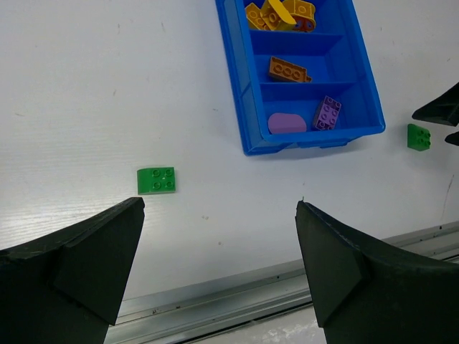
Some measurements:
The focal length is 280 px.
**Cropping in from just one edge, from which edge, bottom or top, would the brown lego seen at (282, 71) survive longer than the green lego seen at (155, 179)?
1: top
2: bottom**
2

**With image x growing to the right, if the target is the green lego seen at (155, 179) and the gripper is at the brown lego seen at (282, 71), is the error (target x minus gripper x) positive or negative?
1: negative
2: positive**
1

**Suppose the brown lego seen at (282, 71) stays put and the green lego seen at (155, 179) is blown toward it. Would the green lego seen at (155, 179) drift to the right in the photo?
1: yes
2: no**
1

